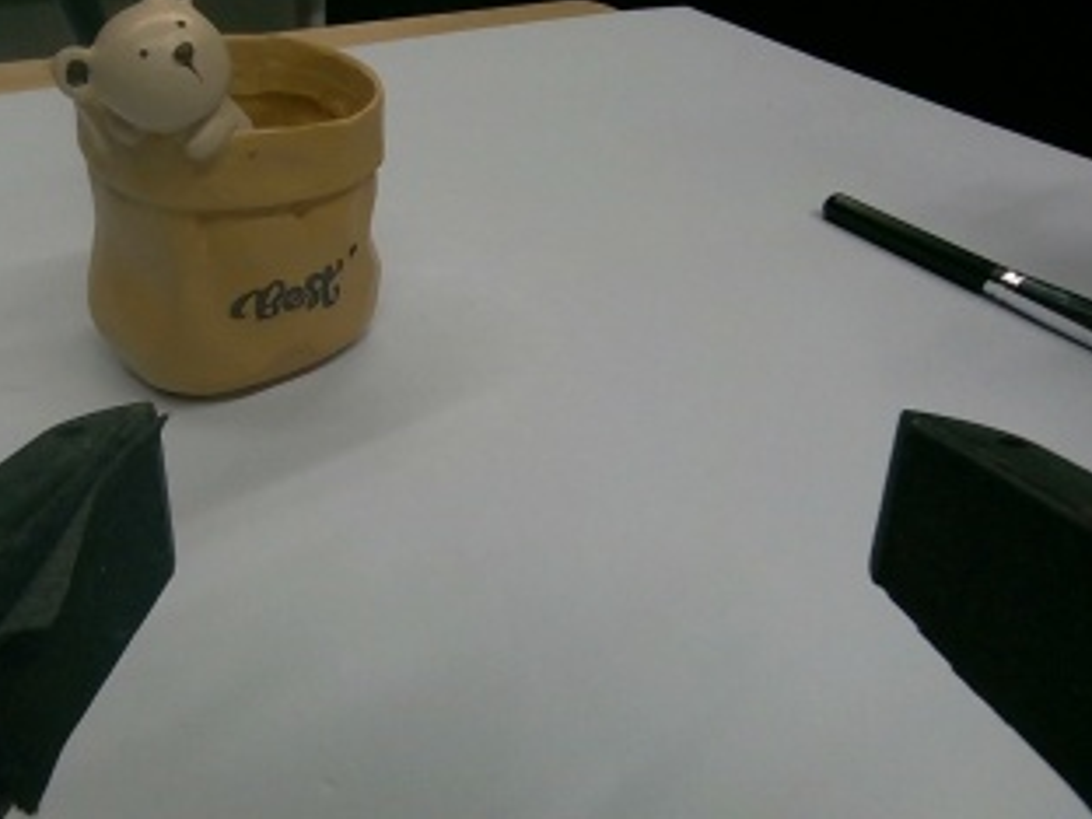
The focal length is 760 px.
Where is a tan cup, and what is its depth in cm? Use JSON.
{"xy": [236, 257], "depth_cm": 18.8}
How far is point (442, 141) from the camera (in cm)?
36.7
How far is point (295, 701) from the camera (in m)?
0.155
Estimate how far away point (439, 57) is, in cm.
45.8
